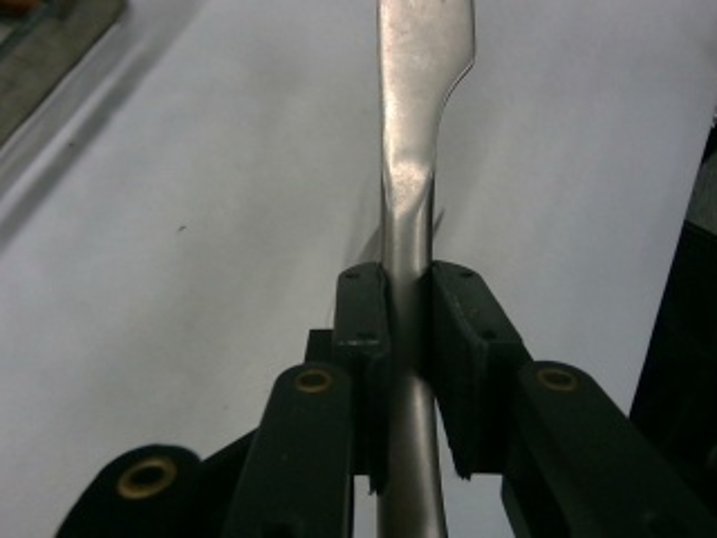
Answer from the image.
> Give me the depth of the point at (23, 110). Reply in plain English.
Close to 0.177 metres.
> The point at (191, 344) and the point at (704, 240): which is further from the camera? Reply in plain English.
The point at (704, 240), it's more distant.
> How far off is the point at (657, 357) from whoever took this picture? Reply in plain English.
Depth: 0.249 metres.
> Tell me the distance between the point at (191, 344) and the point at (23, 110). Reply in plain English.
My estimate is 0.105 metres.
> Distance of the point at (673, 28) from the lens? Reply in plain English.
About 0.257 metres.
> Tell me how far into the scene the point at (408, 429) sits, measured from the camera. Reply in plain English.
Maybe 0.090 metres.
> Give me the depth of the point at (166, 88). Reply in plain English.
Somewhere near 0.196 metres.
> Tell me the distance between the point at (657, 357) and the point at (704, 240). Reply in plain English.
They're about 0.159 metres apart.
